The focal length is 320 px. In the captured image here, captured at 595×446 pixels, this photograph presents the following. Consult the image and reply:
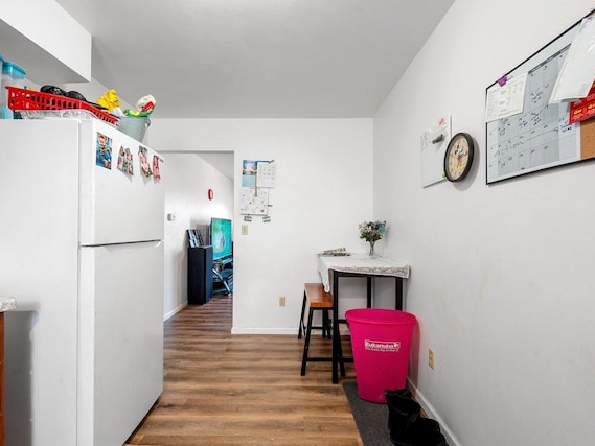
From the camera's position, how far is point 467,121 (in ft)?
5.30

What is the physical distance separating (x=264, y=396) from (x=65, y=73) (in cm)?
237

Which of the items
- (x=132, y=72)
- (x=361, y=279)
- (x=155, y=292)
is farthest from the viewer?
(x=361, y=279)

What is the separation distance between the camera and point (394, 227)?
9.15 feet

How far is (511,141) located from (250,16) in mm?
1513

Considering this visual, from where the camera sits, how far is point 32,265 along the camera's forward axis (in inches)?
52.5

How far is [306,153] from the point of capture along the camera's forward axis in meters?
3.55

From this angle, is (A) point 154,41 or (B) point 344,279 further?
(B) point 344,279

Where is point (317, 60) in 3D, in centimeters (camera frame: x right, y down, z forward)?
(14, -117, 232)

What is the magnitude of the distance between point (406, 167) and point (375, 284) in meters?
1.30

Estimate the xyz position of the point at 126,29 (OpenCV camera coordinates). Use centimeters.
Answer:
(-104, -118, 194)

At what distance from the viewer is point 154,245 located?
1958mm

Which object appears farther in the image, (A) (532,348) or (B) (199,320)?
(B) (199,320)

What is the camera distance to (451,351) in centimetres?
174

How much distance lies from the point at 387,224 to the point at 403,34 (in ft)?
5.04

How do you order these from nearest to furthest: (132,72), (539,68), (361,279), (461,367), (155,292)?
(539,68) → (461,367) → (155,292) → (132,72) → (361,279)

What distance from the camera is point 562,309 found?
1.03 meters

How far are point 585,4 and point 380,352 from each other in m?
1.83

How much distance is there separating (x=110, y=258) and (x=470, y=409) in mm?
1825

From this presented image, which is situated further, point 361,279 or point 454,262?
point 361,279

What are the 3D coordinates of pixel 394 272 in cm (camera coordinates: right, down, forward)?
(70, 36, 236)

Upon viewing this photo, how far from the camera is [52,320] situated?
4.38ft

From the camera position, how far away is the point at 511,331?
4.15 feet
